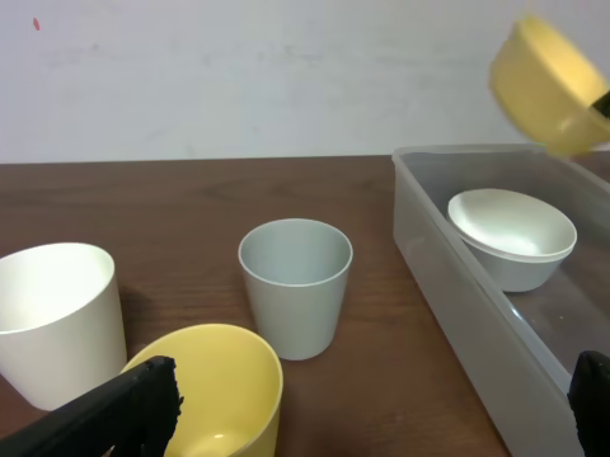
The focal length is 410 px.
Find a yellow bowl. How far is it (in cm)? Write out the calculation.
Position in the image: (548, 84)
Edges: (503, 45), (601, 142)
Size in pixels = sqrt((601 - 503)^2 + (142 - 45)^2) = 138 px
True size ≈ 9.5 cm
Distance from the camera = focal length * true size / size in pixels = 410 * 9.5 / 138 = 28.2 cm
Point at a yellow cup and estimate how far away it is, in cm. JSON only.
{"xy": [229, 376], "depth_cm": 23.2}
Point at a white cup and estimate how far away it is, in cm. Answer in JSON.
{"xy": [40, 357], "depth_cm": 22.1}
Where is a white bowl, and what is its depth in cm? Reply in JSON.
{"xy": [517, 232], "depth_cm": 41.9}
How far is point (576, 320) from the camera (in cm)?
36.3
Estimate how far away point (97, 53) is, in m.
0.478
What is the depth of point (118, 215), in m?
0.445
